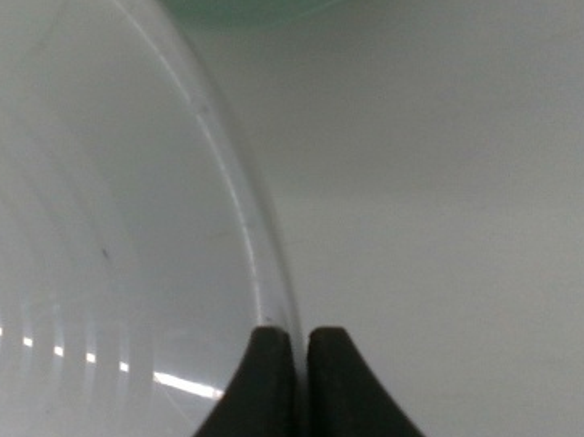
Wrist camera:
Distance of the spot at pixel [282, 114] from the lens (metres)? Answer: Around 0.246 m.
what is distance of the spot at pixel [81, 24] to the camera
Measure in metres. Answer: Around 0.121 m.
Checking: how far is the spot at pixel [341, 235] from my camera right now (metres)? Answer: Around 0.243 m.
